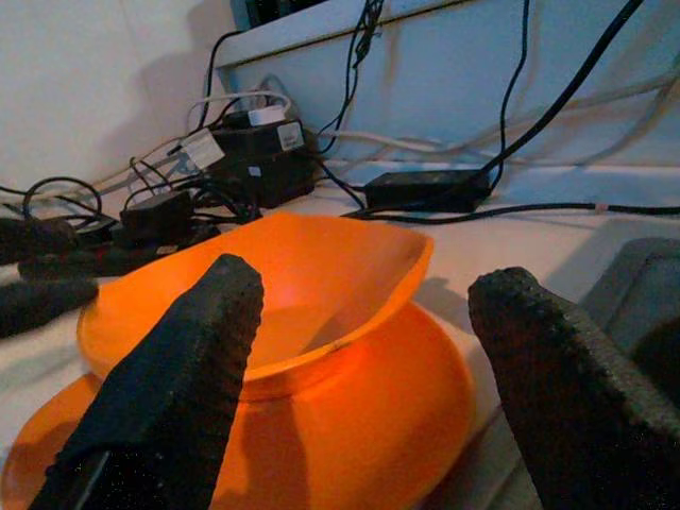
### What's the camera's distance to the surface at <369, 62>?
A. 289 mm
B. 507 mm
B.

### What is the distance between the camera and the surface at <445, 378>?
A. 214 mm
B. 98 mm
A.

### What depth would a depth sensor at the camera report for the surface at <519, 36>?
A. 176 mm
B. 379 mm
B.

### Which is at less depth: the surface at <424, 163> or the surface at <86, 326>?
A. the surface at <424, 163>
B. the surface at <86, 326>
B.

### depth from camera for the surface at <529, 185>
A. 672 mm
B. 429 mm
B.

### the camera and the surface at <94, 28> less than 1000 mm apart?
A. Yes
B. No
A.

